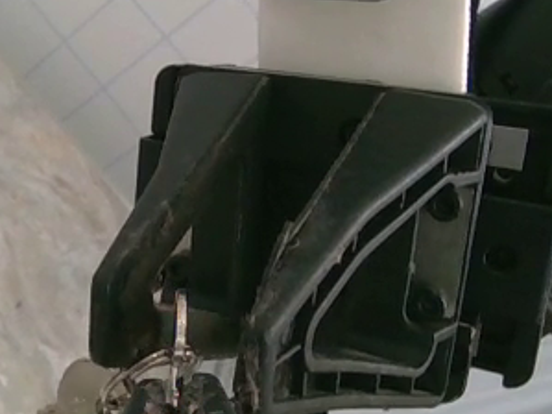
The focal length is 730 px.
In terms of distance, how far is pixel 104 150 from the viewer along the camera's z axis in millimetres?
778

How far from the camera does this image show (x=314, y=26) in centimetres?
17.5

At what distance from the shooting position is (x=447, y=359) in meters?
0.161

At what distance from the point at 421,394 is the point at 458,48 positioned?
7.6cm

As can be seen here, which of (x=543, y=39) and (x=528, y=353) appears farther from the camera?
(x=543, y=39)

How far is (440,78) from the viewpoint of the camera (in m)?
0.174

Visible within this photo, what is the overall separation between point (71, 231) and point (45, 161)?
72 mm

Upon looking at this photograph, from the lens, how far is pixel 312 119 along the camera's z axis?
16.8 cm

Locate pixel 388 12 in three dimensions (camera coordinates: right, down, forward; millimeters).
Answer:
(25, -45, 170)

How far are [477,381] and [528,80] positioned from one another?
27.3 cm

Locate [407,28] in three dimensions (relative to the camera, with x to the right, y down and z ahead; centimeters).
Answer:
(3.0, -4.1, 17.0)

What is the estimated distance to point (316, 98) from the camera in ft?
0.545

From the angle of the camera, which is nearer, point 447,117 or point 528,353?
point 447,117

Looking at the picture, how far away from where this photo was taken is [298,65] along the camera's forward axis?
0.180 m

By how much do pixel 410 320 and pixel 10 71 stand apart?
1.975 ft

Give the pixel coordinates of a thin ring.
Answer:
(180, 328)

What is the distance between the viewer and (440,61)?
172mm

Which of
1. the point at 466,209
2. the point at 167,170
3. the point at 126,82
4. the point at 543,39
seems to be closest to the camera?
the point at 167,170
